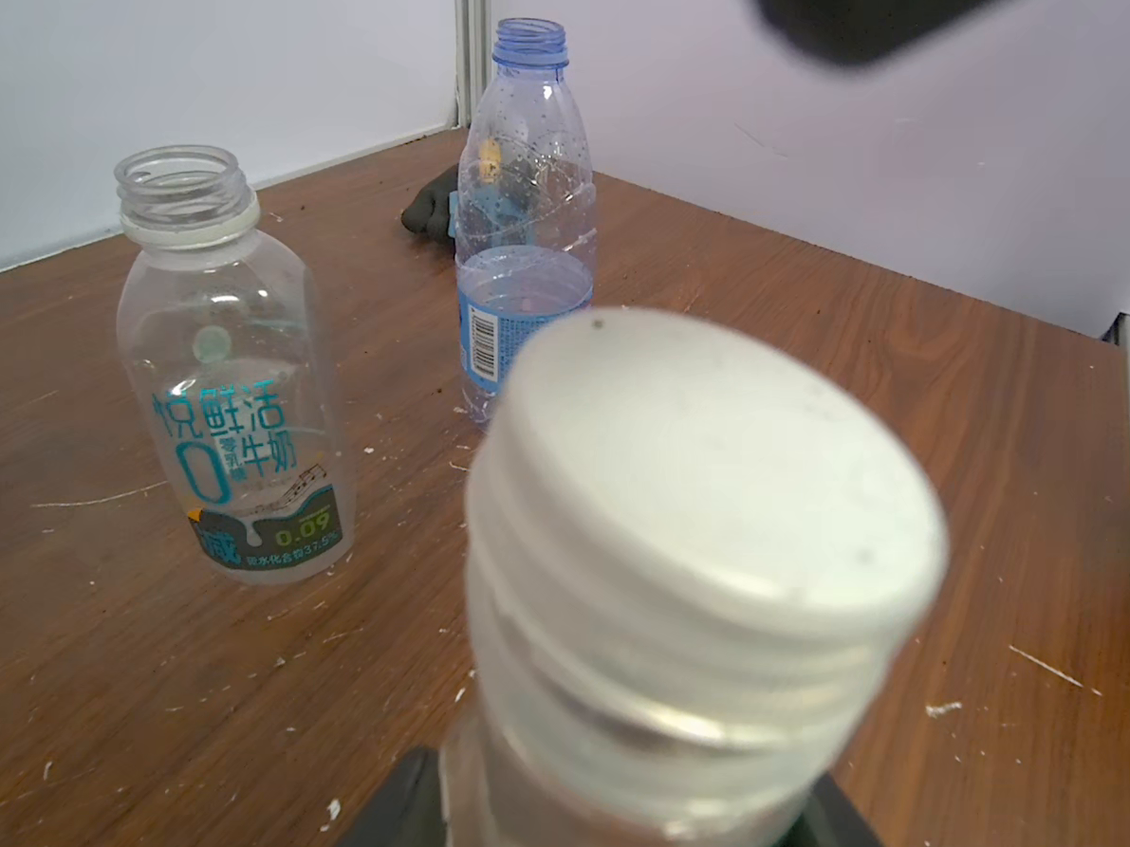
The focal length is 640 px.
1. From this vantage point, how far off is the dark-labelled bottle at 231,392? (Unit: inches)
approx. 9 in
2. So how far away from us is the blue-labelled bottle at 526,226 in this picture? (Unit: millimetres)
approx. 288 mm
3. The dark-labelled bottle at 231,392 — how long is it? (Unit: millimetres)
approx. 162 mm
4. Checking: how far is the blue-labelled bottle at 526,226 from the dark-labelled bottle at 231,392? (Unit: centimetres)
approx. 14 cm
